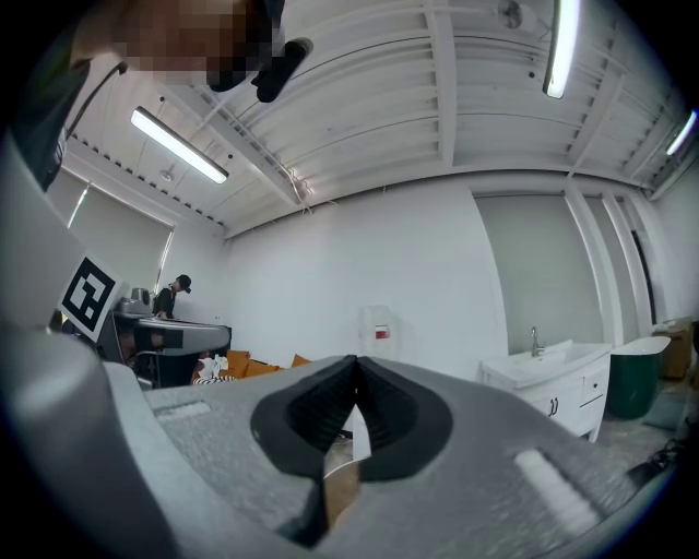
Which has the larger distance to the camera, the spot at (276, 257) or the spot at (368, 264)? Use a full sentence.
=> Looking at the spot at (276, 257) and the spot at (368, 264), the one further back is the spot at (276, 257).
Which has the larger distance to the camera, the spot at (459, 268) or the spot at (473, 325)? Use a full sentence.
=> Looking at the spot at (459, 268) and the spot at (473, 325), the one further back is the spot at (459, 268).
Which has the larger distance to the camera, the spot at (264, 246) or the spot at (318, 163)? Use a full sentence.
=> Looking at the spot at (264, 246) and the spot at (318, 163), the one further back is the spot at (264, 246).
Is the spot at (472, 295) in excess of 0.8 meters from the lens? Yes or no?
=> yes
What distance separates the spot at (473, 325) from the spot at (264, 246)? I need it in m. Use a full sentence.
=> distance from the spot at (473, 325) to the spot at (264, 246) is roughly 2.87 meters
